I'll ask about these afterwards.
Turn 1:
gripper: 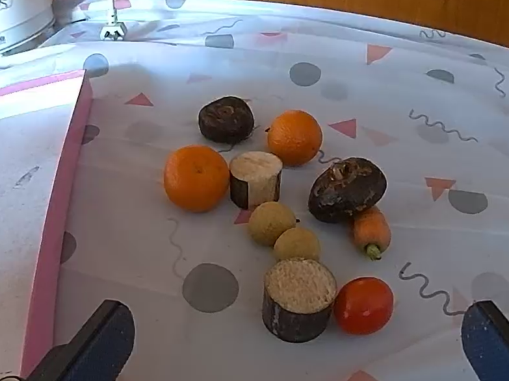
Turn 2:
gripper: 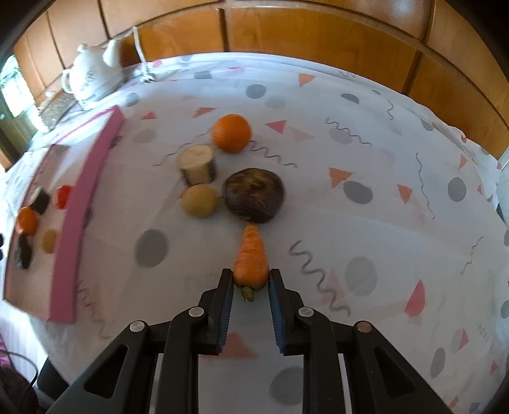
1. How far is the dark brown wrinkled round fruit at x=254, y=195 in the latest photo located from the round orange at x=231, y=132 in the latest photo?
71 mm.
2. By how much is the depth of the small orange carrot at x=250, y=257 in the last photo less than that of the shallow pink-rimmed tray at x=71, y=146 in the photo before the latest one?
136 mm.
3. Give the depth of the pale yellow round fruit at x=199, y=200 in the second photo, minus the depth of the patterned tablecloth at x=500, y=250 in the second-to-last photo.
-96 mm.
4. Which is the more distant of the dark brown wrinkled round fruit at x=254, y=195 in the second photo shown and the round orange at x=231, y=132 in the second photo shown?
The round orange.
